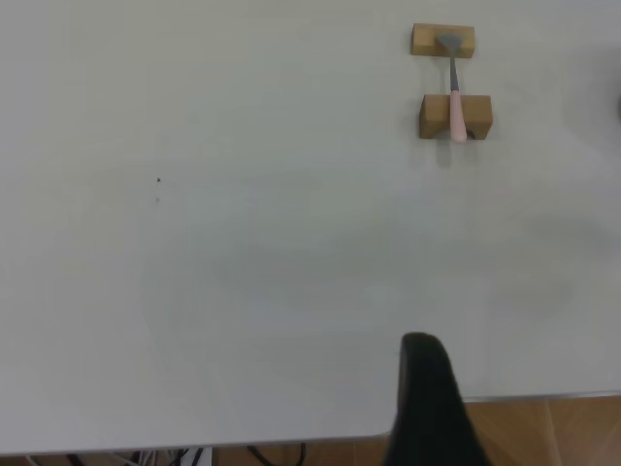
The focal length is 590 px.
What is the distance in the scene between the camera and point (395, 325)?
485 millimetres

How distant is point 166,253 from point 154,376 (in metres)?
0.104

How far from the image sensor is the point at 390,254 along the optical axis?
1.677 feet

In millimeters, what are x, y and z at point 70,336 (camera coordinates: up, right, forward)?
(-77, -196, 476)

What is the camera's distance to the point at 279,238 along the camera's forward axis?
0.516 m

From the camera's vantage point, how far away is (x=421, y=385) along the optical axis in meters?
0.101

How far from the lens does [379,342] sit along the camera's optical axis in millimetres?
479

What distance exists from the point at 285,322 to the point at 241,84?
247mm

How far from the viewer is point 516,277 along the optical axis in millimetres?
505

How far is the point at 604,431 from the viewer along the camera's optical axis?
1.239 metres

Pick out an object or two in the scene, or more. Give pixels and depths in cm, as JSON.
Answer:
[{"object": "brown floor", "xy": [542, 433], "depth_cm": 123.5}, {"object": "spoon", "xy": [452, 98], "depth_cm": 53.5}]

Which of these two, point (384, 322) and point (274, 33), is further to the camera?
point (274, 33)

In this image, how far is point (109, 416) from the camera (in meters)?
0.450

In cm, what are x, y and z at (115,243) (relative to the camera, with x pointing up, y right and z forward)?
(-0.3, -17.2, 51.1)

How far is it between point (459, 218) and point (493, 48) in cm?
20.3

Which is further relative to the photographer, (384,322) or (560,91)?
(560,91)

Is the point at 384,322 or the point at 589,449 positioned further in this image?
the point at 589,449

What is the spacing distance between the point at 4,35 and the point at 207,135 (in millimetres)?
243
